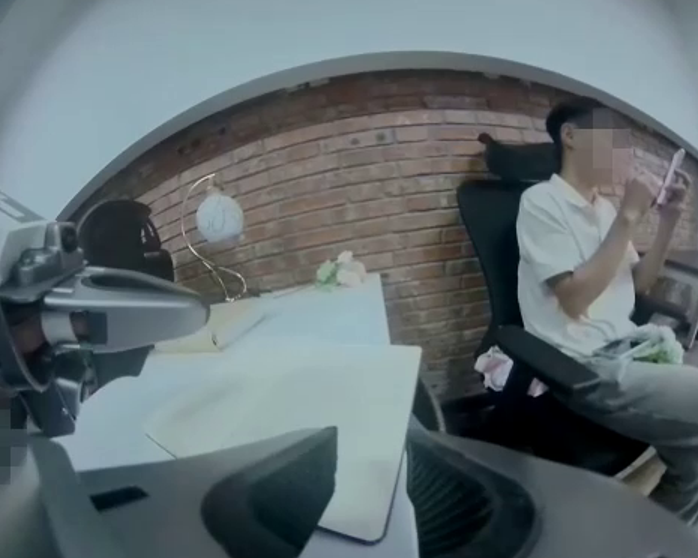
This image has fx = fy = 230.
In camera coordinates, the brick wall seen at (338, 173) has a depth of 29.0 inches.
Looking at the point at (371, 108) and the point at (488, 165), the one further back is the point at (371, 108).
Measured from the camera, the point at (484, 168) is 27.3 inches away.
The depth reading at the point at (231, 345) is 15.4 inches.
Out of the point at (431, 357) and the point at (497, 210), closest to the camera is the point at (497, 210).
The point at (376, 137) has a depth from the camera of 27.8 inches.
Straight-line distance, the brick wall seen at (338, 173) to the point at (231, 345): 24.2 inches.
